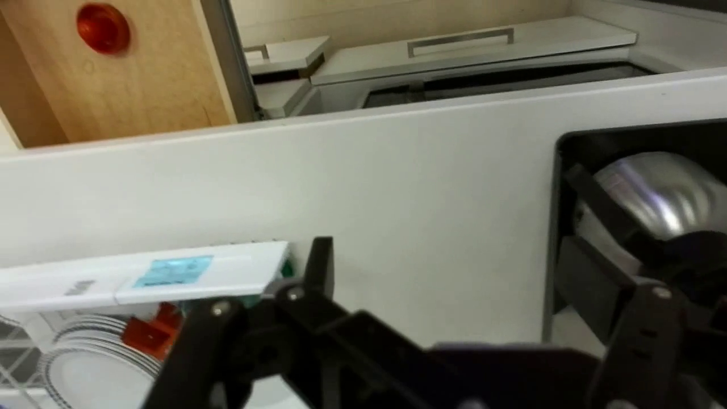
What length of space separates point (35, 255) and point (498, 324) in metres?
0.78

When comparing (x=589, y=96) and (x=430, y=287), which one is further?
(x=430, y=287)

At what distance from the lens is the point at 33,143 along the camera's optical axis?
71.2 cm

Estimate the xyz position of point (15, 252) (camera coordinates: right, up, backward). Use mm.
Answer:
(-586, -77, -697)

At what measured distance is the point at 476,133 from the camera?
532mm

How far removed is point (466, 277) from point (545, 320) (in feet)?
0.48

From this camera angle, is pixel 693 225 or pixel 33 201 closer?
pixel 693 225

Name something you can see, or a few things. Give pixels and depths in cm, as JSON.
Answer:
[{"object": "bench", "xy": [431, 190], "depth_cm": 57.7}]

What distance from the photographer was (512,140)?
0.53 m

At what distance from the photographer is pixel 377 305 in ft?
2.25

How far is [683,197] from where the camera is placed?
0.47 meters

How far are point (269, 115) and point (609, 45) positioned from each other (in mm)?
706

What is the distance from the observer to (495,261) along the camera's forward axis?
625 millimetres

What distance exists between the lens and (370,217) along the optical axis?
0.60m

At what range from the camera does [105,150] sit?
0.59m

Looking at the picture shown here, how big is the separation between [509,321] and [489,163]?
287 millimetres

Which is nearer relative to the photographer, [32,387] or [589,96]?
[589,96]

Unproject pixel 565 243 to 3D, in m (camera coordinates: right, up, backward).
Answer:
(0.074, -0.014, -0.154)
